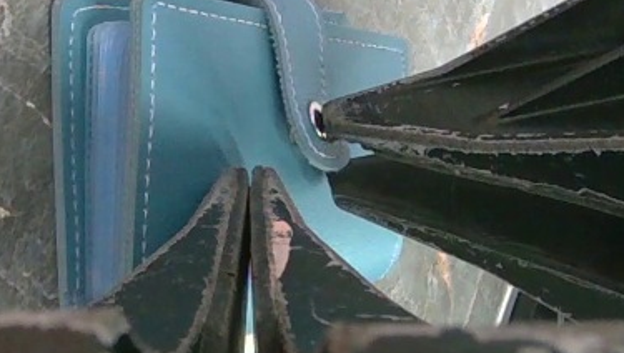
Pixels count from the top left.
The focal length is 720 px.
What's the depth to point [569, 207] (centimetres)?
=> Point [569, 207] sits about 15.1 centimetres away.
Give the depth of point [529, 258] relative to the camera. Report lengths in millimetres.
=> Estimated at 146 millimetres.
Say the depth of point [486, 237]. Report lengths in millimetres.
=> 151 millimetres.
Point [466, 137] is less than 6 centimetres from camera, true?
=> no
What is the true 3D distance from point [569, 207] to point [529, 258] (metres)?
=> 0.015 metres
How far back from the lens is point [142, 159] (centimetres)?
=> I'd estimate 12.9 centimetres.
